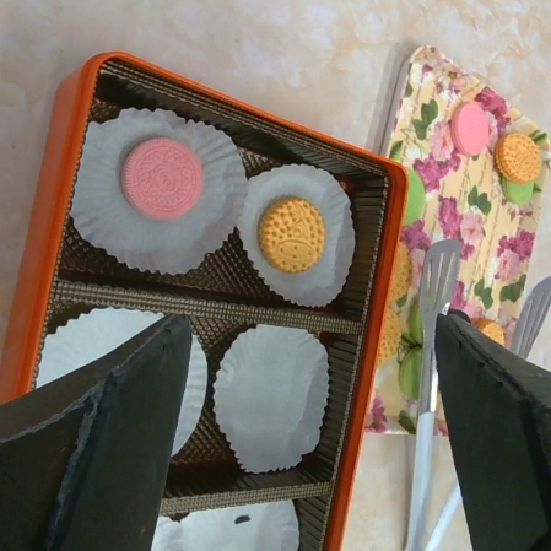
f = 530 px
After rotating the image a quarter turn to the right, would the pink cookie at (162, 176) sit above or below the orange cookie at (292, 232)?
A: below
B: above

B

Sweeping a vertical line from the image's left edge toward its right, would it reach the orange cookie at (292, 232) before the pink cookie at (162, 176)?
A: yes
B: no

B

